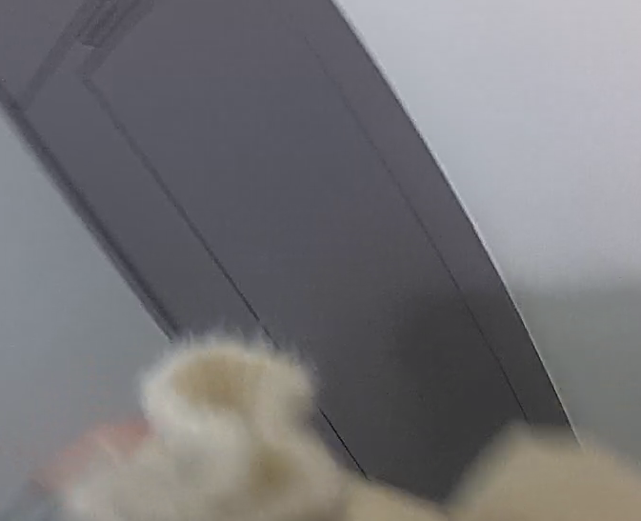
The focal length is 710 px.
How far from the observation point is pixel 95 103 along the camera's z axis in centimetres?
121.6

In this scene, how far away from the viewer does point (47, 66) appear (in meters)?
1.241

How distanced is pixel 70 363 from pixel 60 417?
0.123 meters

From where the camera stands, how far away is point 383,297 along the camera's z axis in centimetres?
101.4

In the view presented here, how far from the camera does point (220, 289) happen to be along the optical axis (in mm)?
1371

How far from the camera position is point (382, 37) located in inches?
27.38

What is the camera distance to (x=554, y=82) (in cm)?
59.7

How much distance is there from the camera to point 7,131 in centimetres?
142.8

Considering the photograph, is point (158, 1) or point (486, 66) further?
point (158, 1)

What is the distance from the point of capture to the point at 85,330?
1486mm

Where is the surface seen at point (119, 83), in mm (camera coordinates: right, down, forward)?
(-325, -299, 1110)

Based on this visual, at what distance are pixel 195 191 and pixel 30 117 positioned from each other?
53.8 cm

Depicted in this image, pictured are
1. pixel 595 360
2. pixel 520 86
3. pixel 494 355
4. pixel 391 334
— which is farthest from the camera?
pixel 391 334

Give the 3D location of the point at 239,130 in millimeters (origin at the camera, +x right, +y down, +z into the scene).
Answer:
(-112, -186, 985)

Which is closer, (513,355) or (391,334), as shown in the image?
(513,355)

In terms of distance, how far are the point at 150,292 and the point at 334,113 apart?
89.6 cm

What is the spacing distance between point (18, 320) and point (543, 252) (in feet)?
3.660

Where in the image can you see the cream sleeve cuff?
(213, 484)
